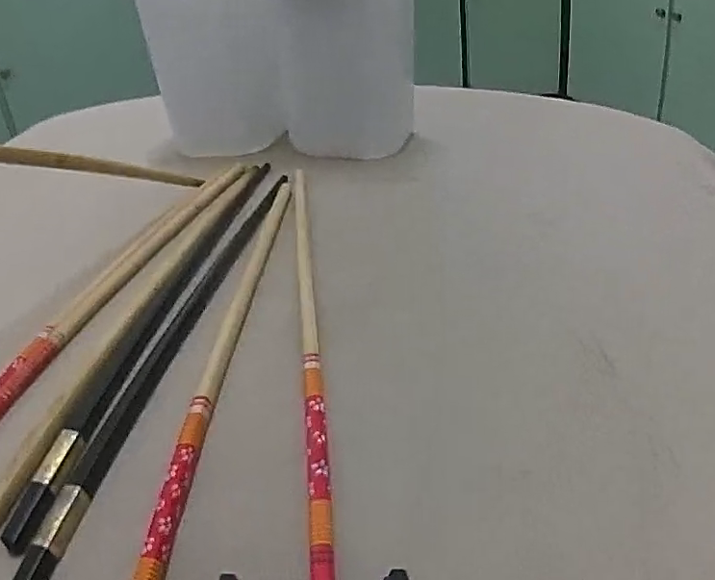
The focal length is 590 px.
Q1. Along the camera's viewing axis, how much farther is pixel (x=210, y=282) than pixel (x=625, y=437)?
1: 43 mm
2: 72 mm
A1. 2

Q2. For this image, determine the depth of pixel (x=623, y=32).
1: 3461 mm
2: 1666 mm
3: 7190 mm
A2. 2

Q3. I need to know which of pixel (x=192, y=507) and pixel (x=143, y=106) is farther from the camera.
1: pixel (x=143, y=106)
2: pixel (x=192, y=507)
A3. 1

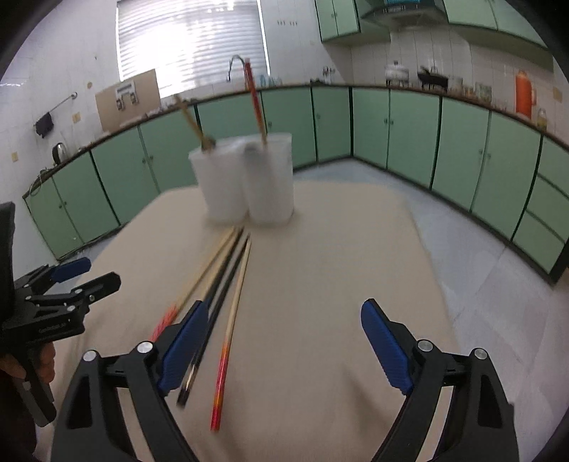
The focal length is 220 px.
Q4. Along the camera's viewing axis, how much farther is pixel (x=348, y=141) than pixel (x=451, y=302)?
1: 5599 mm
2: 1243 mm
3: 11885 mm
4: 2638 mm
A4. 2

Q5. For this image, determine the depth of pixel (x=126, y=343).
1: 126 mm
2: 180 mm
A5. 2

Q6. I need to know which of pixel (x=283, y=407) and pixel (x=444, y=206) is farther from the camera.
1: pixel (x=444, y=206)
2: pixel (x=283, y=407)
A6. 1

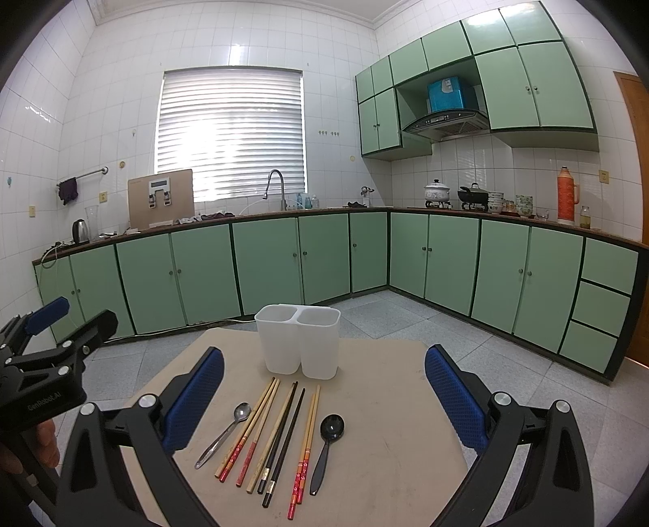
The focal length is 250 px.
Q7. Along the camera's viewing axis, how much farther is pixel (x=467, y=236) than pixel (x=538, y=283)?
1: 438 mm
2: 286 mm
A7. 1

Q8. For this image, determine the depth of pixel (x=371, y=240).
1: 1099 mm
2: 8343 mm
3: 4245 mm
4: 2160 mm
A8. 4

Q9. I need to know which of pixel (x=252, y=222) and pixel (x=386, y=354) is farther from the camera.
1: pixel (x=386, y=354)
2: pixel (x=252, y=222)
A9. 2

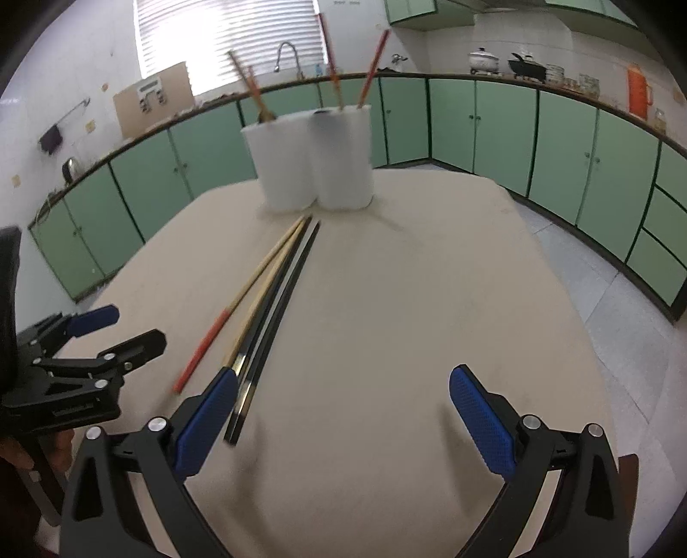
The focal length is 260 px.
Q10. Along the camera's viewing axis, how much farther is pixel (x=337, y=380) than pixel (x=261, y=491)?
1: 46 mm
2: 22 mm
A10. 1

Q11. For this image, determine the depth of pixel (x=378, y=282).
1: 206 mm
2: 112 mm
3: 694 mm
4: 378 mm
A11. 1

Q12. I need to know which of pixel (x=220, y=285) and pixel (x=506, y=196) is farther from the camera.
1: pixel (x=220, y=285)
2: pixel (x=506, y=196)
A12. 2

